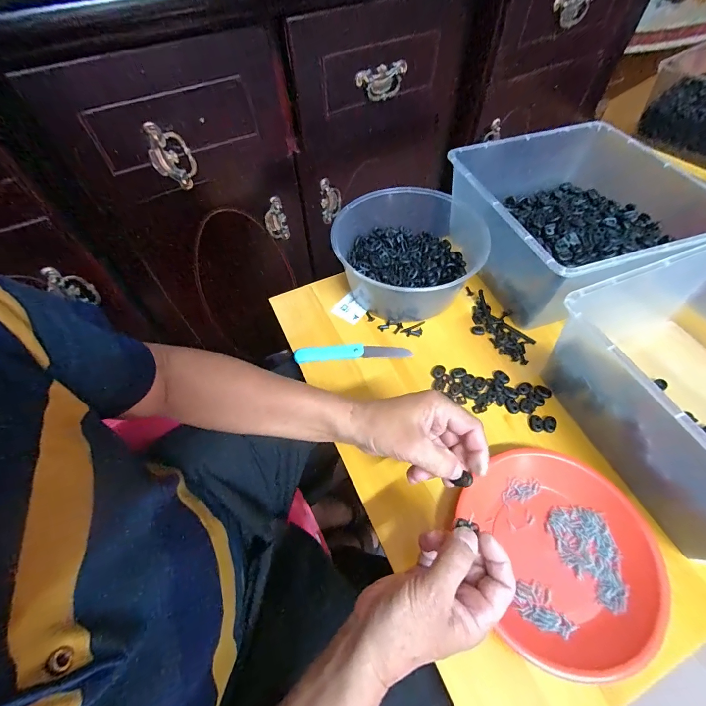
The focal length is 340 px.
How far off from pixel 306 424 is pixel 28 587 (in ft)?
0.705

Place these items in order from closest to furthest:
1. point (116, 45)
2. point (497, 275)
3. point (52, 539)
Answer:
point (52, 539)
point (116, 45)
point (497, 275)

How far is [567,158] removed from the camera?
628mm

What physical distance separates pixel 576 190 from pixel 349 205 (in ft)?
1.431

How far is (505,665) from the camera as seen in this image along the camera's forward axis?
0.345 meters

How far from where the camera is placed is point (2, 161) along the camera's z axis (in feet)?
1.242

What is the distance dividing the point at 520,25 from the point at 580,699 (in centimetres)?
90.2

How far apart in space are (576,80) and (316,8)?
57.8 centimetres

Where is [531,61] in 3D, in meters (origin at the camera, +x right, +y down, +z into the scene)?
(0.326, -0.532, 0.627)

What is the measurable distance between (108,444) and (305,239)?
20.17 inches

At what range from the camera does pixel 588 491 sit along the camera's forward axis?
38.6 cm

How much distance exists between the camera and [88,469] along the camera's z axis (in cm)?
23.1

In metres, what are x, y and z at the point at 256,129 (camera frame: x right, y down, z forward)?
(-0.144, -0.334, 0.515)

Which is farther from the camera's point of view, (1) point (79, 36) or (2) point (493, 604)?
(1) point (79, 36)

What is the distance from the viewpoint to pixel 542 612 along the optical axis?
1.091ft

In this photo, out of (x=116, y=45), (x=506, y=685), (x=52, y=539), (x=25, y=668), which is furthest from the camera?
(x=116, y=45)

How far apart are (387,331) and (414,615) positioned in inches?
14.24

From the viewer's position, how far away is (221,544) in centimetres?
37.8

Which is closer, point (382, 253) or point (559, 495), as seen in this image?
point (559, 495)

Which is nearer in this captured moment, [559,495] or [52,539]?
[52,539]

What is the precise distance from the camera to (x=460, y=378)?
0.479m

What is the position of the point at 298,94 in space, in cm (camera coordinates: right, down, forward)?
(-8.0, -38.0, 50.5)

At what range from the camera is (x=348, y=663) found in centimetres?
24.6
